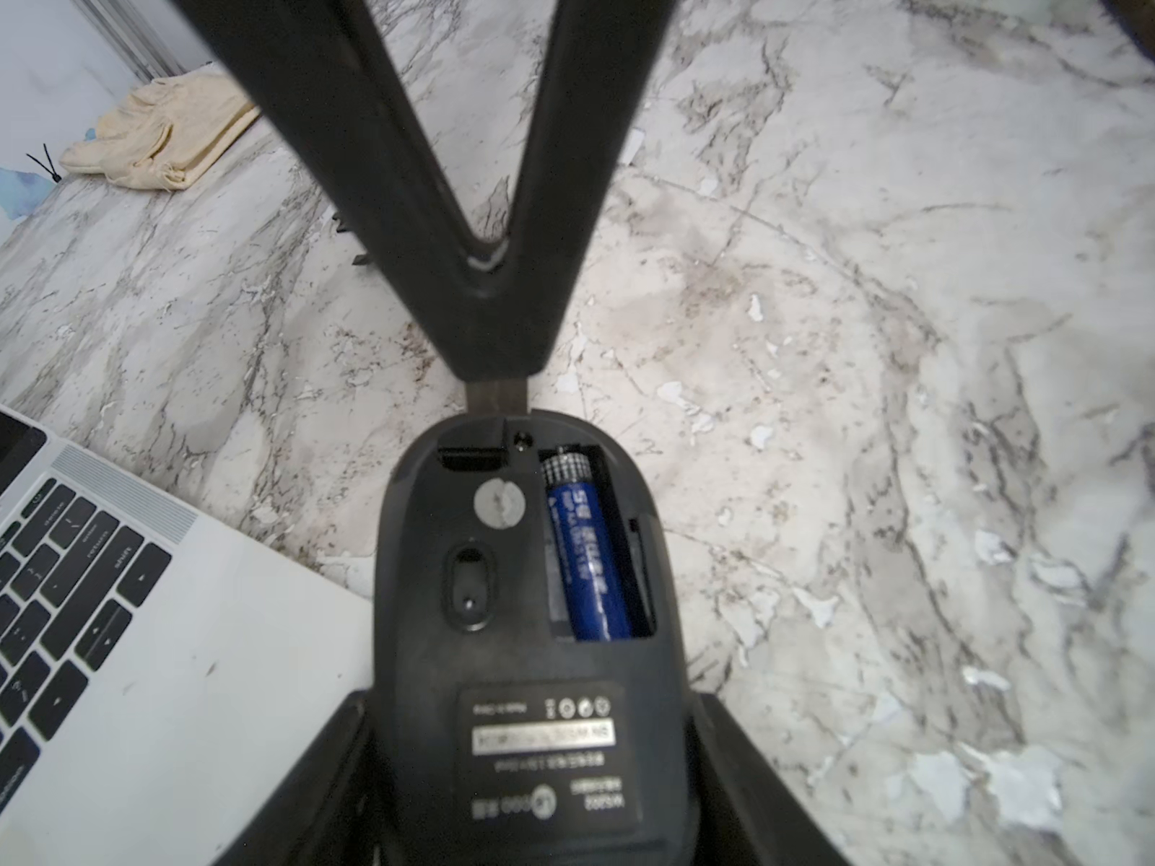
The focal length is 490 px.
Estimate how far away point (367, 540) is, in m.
0.146
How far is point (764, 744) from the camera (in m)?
0.094
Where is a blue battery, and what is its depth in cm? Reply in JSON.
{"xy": [599, 618], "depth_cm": 8.1}
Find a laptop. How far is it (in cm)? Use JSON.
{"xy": [94, 669], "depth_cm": 14.6}
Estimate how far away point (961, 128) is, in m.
0.148
